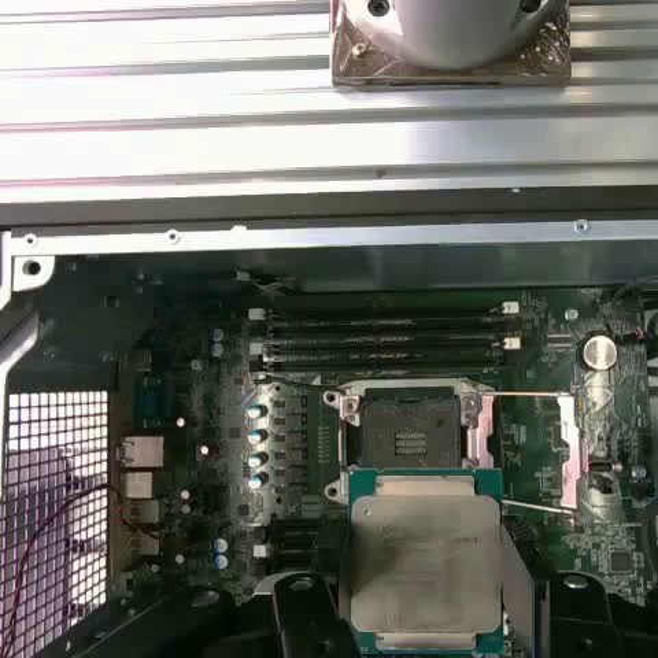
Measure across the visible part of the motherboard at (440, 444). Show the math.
Physical size ≈ 30.0 cm
Endpoints: (125, 442), (650, 446)
Apparent size = √((650 − 125)² + (446 − 442)²) = 525 px
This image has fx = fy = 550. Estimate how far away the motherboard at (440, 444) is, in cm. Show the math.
Depth = focal length × physical size / apparent size = 550 × 30.0 / 525 = 31.4 cm
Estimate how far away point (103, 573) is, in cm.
28.4
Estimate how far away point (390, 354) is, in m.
0.33
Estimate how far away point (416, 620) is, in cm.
15.7
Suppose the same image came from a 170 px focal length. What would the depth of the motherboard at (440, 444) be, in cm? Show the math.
Depth = focal length × physical size / apparent size = 170 × 30.0 / 525 = 9.7 cm
